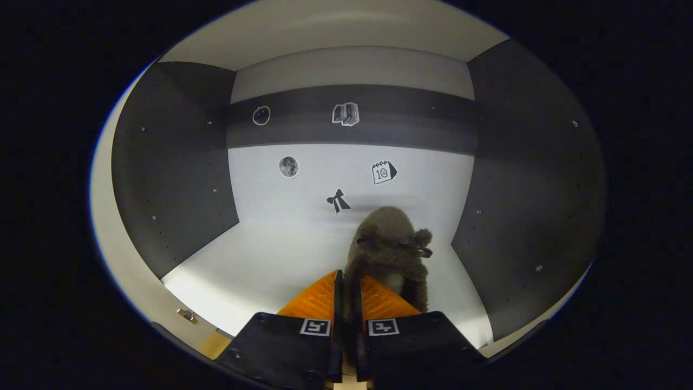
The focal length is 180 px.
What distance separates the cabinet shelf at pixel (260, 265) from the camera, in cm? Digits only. 25
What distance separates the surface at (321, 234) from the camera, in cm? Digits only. 35
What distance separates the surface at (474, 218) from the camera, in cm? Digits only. 23
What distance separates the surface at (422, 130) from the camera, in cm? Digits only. 24
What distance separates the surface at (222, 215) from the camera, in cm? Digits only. 32
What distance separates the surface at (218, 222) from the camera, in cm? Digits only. 31
